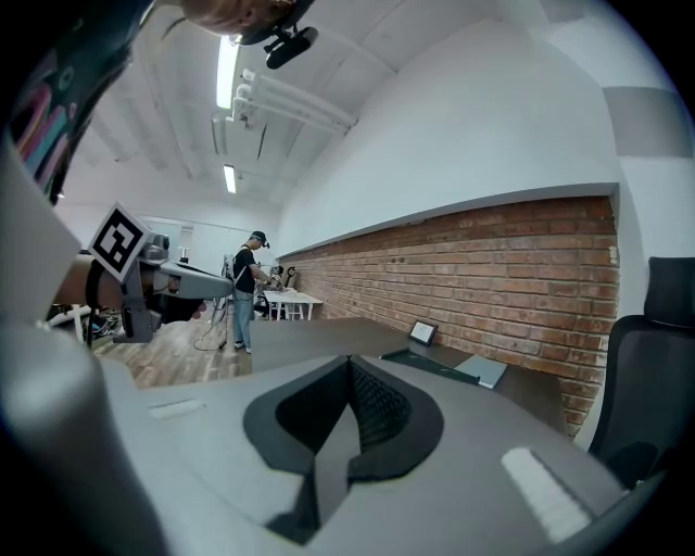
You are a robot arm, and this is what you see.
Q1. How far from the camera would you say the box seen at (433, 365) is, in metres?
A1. 0.40

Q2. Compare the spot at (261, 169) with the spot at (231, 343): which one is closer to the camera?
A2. spot at (231, 343)

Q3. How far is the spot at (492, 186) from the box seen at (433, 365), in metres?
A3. 0.69

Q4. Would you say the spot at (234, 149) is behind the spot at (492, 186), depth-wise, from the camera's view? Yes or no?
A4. yes

